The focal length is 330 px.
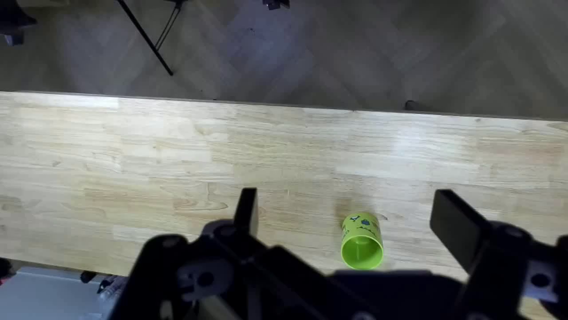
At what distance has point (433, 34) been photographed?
119.4 centimetres

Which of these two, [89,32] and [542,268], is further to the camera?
[89,32]

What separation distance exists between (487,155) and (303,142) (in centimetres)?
36.2

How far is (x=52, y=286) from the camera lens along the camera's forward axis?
1941 mm

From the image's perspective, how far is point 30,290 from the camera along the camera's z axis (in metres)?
1.929

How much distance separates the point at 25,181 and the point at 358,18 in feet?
3.918

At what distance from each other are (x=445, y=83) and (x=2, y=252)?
5.244 feet

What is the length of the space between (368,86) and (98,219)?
1037 mm

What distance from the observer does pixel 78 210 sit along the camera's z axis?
878 mm

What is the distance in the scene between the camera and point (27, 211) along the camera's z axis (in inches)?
35.97

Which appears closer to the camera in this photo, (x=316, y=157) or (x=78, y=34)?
(x=316, y=157)

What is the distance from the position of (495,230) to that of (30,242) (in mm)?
1195

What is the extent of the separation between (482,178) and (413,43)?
74.3cm

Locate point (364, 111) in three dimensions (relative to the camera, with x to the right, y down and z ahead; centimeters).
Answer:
(15.7, -10.1, 64.8)

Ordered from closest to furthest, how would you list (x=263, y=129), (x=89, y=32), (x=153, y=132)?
(x=263, y=129) → (x=153, y=132) → (x=89, y=32)

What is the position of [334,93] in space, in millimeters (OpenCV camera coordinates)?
(200, -281, 1330)

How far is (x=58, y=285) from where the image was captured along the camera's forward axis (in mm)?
1942

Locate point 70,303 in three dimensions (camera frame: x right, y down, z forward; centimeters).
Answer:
(-119.8, 78.8, 181.7)

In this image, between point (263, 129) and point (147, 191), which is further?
point (147, 191)

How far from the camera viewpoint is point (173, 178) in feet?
2.579

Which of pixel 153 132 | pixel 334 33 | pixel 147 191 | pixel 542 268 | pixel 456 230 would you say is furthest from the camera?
pixel 334 33

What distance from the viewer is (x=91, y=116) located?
767 mm

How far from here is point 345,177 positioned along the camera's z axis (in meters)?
0.704
